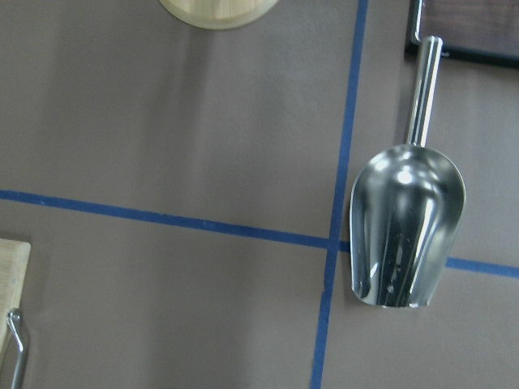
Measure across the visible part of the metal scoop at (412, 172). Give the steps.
Physical span: about 8.3 cm
Edges: (370, 160), (464, 188)
Span in pixels = sqrt((464 - 370)^2 + (188 - 160)^2) = 98 px
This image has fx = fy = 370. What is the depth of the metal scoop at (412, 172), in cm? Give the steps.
Distance = focal length * physical span / span in pixels = 370 * 8.3 / 98 = 31.3 cm
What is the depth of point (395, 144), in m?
0.374
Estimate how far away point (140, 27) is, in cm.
39.2
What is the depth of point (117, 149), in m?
0.376
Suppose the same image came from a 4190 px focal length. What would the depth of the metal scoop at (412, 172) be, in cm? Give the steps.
Distance = focal length * physical span / span in pixels = 4190 * 8.3 / 98 = 354.9 cm
